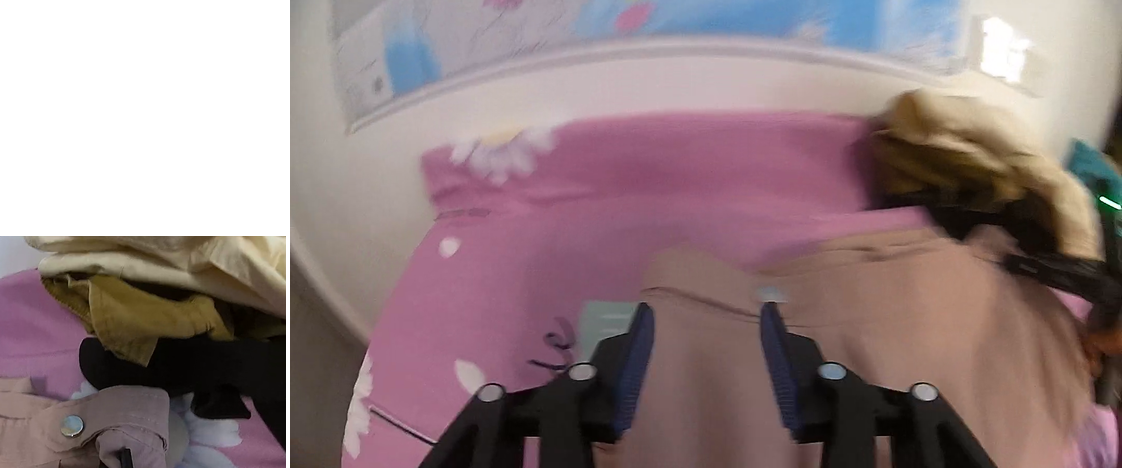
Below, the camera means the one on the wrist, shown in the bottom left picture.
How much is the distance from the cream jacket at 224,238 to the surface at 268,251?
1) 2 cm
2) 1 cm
1
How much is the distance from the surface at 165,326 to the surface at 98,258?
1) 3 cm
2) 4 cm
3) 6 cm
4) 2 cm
3
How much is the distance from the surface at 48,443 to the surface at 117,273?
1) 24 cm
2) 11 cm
2
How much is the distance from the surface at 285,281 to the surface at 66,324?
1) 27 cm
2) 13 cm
1
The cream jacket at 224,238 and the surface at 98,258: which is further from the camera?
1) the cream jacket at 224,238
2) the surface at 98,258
2
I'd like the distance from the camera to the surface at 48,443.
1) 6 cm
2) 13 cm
2
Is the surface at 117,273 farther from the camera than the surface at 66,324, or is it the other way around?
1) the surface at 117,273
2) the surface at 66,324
2
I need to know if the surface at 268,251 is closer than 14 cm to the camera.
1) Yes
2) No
1
